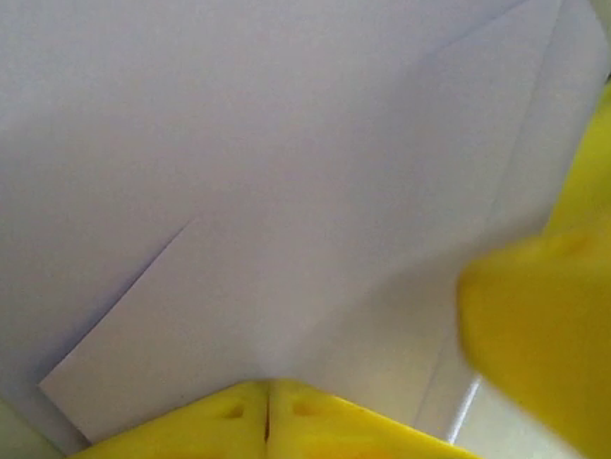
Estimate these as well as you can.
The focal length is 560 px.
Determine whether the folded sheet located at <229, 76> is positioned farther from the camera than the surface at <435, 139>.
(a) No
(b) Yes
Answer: (a) No
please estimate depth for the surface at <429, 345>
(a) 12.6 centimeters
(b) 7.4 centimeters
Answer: (a) 12.6 centimeters
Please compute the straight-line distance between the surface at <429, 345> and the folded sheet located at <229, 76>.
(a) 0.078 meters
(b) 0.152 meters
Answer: (a) 0.078 meters
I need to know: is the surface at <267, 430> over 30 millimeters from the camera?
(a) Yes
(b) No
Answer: (a) Yes
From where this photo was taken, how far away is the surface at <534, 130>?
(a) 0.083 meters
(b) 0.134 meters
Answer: (b) 0.134 meters
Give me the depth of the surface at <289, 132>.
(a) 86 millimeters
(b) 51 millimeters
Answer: (a) 86 millimeters
